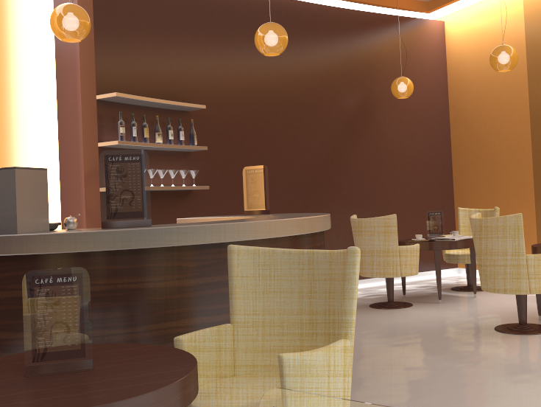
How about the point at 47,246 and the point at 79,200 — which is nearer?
the point at 47,246

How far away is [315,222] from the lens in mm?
4044

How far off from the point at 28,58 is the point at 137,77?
3.43ft

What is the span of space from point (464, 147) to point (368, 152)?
1548 millimetres

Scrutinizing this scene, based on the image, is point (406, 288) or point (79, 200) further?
point (406, 288)

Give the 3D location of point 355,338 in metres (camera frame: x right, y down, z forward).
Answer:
(0.74, 1.16, 5.64)

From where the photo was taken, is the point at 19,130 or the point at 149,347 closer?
the point at 149,347

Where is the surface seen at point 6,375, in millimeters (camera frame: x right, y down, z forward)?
(-851, 555, 2162)

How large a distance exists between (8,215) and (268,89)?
507cm

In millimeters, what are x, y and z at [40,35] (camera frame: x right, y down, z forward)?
(-2307, -1687, 6578)

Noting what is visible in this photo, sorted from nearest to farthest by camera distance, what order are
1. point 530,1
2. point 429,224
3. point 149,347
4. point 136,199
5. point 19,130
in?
point 149,347
point 136,199
point 19,130
point 429,224
point 530,1

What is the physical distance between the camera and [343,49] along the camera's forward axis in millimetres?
8777

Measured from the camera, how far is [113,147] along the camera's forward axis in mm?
6324

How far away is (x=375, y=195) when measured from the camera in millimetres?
8999

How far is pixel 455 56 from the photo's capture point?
947 centimetres

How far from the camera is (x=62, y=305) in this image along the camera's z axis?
2170 millimetres

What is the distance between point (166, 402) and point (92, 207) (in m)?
4.53

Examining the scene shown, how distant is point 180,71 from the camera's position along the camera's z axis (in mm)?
7110

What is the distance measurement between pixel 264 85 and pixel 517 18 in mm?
3470

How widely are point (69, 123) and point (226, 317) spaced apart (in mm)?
4464

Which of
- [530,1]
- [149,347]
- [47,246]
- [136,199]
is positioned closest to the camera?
[149,347]

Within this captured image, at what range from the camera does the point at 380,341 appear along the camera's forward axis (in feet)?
17.9

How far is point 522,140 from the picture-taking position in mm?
8418
